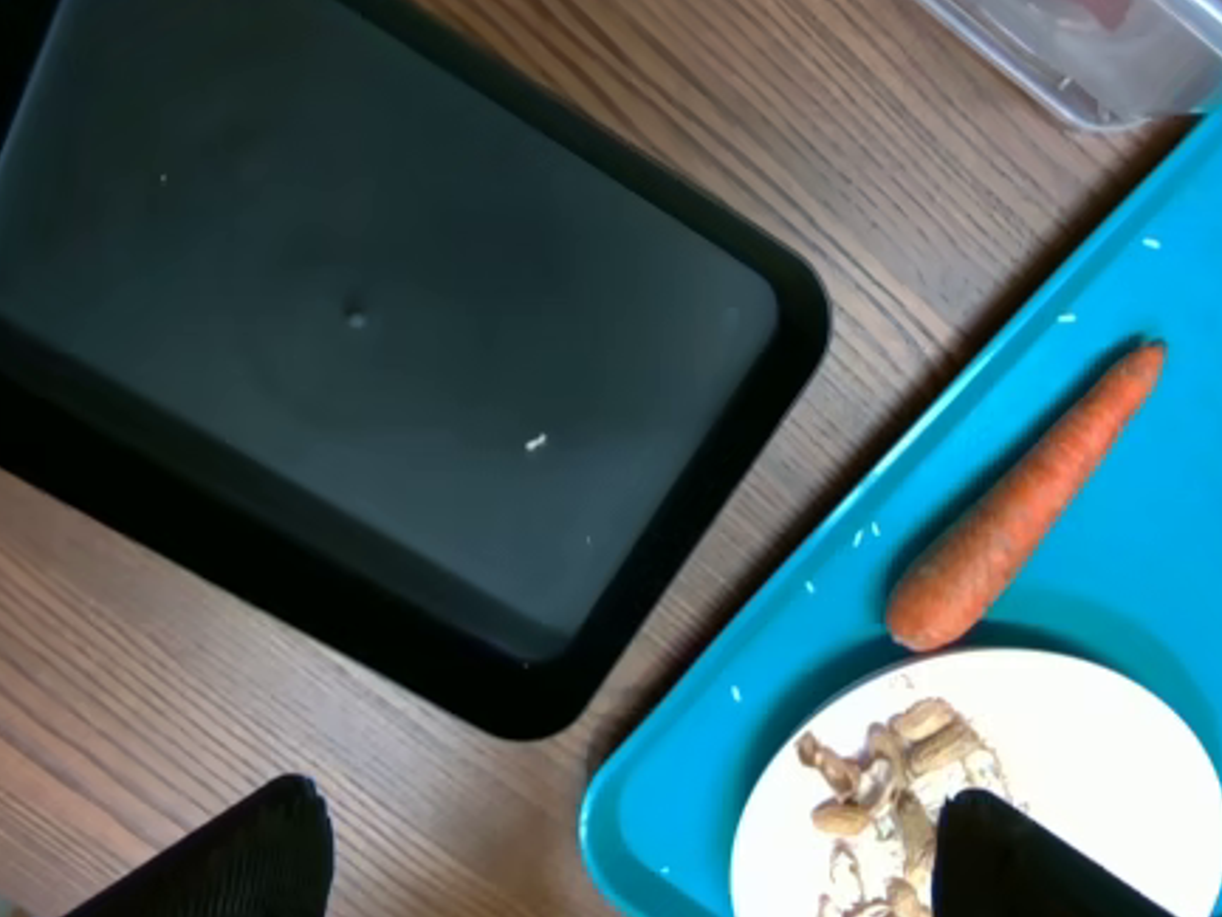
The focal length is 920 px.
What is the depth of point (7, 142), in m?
0.295
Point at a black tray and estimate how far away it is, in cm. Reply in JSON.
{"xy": [252, 269], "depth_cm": 30.7}
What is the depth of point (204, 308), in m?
0.311
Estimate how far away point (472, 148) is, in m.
0.295
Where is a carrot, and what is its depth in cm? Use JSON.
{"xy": [960, 574], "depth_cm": 30.8}
